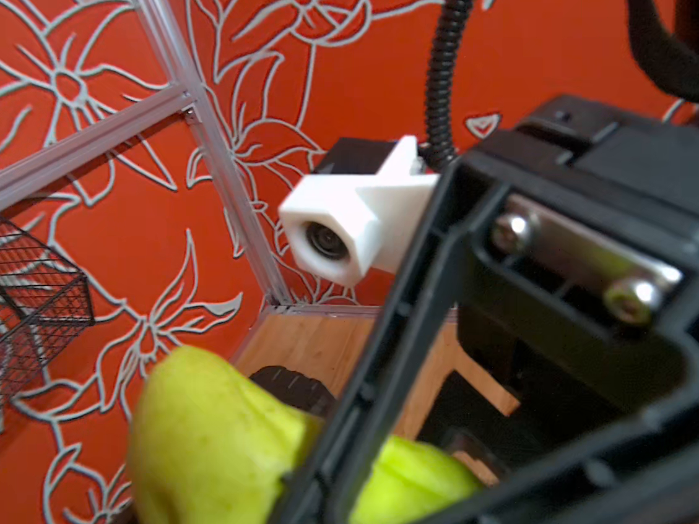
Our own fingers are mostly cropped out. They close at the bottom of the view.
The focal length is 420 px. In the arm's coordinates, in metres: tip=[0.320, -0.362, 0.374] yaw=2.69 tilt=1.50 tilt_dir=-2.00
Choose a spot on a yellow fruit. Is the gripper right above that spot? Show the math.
Yellow fruit: at (219, 438)
Spot straight below the gripper: (330, 516)
Error right in the picture ≈ -0.008 m
Error up in the picture ≈ -0.006 m (as if seen from straight overhead; perspective puts the point's pixel above the landing spot)
Picture right, in the arm's axes = (cos(yaw), sin(yaw)) = (cos(2.69), sin(2.69)) = (-0.900, 0.436)
Picture up, in the arm's axes = (-sin(yaw), cos(yaw)) = (-0.436, -0.900)
Move = error right · picture right + error up · picture up = -0.008 · (-0.900, 0.436) + (-0.006) · (-0.436, -0.900) = (0.010, 0.002) m
Target = tip + move = (0.320, -0.362) + (0.010, 0.002) = (0.330, -0.360) m
Distance to move = √(0.010² + 0.002²) = 0.010 m
Lined up (within 0.02 m)? 0.010 < 0.02, so yes
